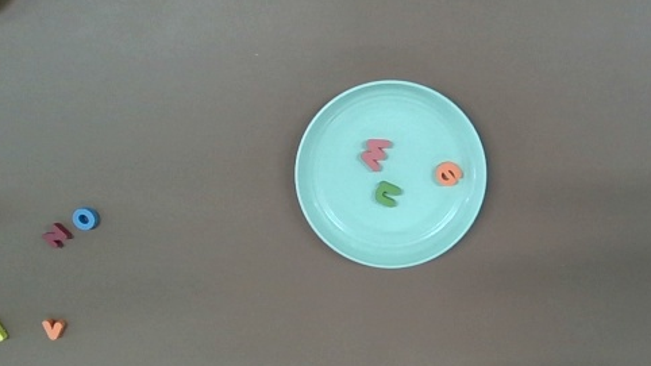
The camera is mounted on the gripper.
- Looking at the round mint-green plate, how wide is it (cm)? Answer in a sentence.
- I'd put it at 19.8 cm.
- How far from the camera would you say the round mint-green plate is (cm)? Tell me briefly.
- Roughly 54.9 cm.
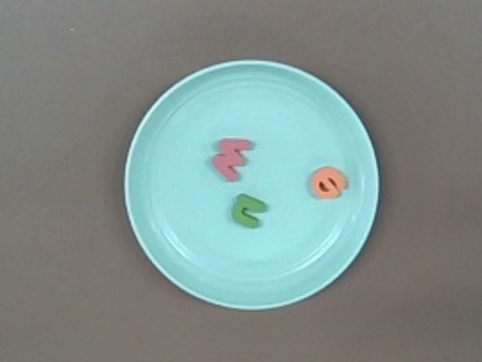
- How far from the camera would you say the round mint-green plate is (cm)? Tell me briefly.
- Roughly 55.0 cm.
